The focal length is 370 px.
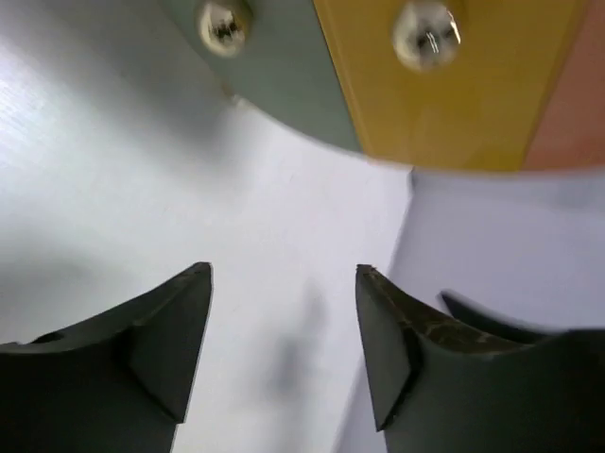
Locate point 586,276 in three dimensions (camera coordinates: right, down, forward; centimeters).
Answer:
(64.3, 10.1, 80.9)

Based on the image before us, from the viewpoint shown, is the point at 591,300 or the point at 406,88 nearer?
the point at 406,88

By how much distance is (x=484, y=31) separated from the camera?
0.109m

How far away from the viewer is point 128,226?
19.6 centimetres

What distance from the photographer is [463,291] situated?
0.874 meters

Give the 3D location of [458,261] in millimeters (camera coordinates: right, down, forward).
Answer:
(399, 78, 906)

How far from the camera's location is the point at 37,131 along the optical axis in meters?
0.147

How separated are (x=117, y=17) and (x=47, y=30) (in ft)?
0.111

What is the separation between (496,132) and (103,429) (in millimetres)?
164

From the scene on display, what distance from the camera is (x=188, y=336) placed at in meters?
0.121

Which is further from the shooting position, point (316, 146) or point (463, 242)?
point (463, 242)

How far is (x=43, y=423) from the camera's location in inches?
2.25

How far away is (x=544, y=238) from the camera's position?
867mm

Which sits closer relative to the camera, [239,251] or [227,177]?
[227,177]

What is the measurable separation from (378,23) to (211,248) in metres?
0.187

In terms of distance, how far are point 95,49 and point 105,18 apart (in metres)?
0.014

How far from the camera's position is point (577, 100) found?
12.3cm
